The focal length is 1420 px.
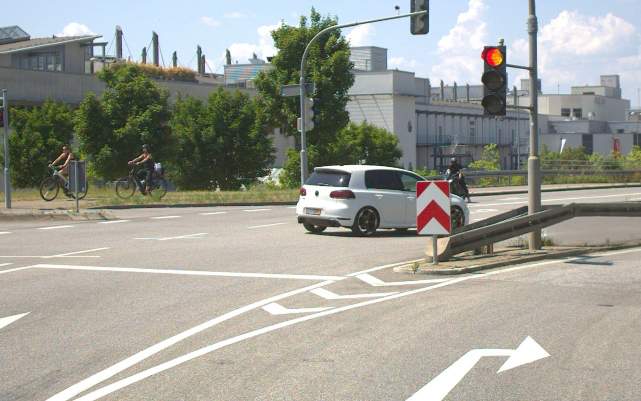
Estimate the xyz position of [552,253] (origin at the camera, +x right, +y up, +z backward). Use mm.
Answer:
(3804, -858, -23246)

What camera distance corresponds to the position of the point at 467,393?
9.82 m

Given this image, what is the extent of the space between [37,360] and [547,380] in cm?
383

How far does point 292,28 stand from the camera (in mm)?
63536

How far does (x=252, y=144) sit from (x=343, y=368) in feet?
224

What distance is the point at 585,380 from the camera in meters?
10.5

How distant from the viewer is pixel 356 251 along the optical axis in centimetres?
2393

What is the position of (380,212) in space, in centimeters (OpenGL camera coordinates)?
(125, -25, -2927)

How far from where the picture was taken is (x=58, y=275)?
703 inches

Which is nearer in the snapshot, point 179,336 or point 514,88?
point 179,336

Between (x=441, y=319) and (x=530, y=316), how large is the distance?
3.47 feet

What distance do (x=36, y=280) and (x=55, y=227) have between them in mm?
12072

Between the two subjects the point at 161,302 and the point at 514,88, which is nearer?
the point at 161,302

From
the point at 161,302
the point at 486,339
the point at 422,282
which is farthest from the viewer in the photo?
the point at 422,282

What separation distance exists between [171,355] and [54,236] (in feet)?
49.5

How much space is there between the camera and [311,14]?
62764mm

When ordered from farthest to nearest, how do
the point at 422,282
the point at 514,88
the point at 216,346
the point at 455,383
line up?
the point at 514,88 → the point at 422,282 → the point at 216,346 → the point at 455,383

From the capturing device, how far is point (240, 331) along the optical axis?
12.8 meters

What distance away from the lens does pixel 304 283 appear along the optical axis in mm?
17621

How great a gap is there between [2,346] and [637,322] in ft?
21.7

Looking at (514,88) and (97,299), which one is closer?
(97,299)

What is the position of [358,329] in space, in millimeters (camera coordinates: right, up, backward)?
(351, -1196, -13219)

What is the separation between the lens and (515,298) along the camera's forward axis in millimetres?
16700
